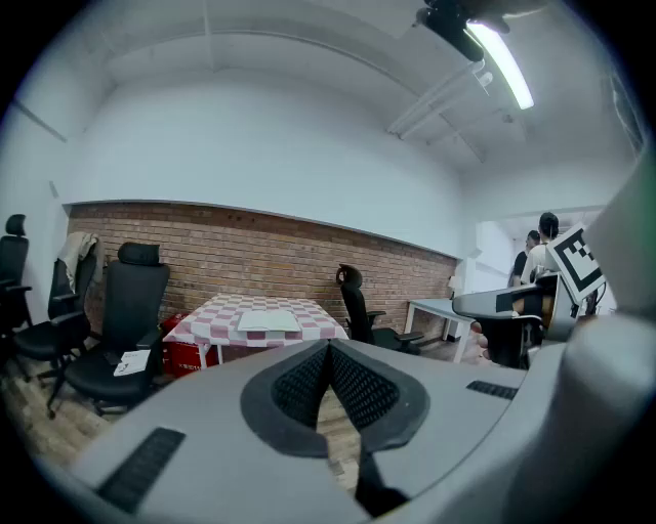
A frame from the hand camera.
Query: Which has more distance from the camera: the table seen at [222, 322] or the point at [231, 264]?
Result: Of the point at [231, 264] and the table seen at [222, 322], the one farther from the camera is the point at [231, 264].
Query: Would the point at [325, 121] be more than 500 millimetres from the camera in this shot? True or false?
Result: True
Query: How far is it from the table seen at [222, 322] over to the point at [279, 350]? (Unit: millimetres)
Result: The distance from the table seen at [222, 322] to the point at [279, 350] is 741 millimetres.
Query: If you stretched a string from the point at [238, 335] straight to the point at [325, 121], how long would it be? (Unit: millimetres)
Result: The 3D distance between the point at [238, 335] and the point at [325, 121] comes to 1881 millimetres.
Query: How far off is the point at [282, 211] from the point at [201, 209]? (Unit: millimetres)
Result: The segment joining the point at [201, 209] and the point at [282, 211] has a length of 689 millimetres.
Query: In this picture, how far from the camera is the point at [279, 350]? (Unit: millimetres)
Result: The z-distance from the camera to the point at [279, 350] is 88 millimetres.
